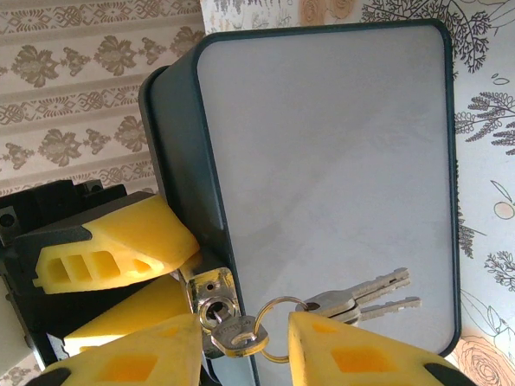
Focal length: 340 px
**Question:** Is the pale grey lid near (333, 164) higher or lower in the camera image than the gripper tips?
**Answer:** Higher

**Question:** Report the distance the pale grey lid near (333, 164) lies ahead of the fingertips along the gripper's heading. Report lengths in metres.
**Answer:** 0.057

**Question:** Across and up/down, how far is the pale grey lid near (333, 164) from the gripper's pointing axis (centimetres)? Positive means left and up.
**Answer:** (-3.6, 2.7)

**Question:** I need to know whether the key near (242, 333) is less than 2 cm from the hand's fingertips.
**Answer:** Yes

